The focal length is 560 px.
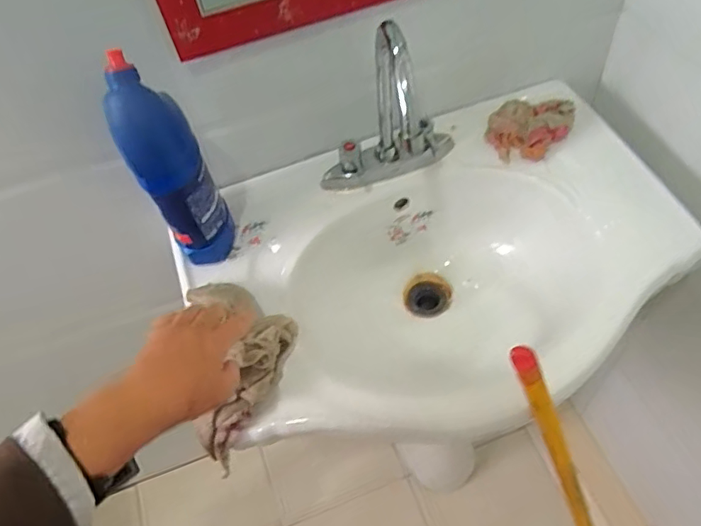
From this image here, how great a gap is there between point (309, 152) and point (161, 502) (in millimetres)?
972

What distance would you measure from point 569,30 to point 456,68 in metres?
0.174

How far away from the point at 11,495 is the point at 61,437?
0.043 metres

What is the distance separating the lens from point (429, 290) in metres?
0.864

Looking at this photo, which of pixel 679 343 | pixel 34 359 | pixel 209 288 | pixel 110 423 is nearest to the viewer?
pixel 110 423

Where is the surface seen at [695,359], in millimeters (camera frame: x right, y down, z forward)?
(677, 190, 1080)

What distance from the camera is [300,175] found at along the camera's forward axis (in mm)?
783

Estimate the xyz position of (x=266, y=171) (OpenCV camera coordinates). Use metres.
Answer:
(-0.116, -0.127, 0.782)

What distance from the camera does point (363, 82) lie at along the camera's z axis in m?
0.691

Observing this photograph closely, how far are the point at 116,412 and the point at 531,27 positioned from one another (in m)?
0.698

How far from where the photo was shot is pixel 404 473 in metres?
1.311

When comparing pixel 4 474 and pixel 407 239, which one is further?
pixel 407 239

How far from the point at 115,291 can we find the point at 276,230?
342 millimetres

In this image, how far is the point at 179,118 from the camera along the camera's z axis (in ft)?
1.874

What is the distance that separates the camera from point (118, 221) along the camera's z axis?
2.557 feet

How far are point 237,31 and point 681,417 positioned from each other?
1.100m

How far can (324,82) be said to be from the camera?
67.0 cm

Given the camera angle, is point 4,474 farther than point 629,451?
No

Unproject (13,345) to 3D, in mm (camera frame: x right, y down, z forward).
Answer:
(-551, 135, 933)

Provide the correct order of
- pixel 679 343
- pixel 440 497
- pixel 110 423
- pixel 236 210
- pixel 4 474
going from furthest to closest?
pixel 440 497 > pixel 679 343 > pixel 236 210 > pixel 110 423 > pixel 4 474

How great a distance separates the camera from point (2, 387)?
3.237 ft

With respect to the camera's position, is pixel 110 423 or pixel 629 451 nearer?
pixel 110 423

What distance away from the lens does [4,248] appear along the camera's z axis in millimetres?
759
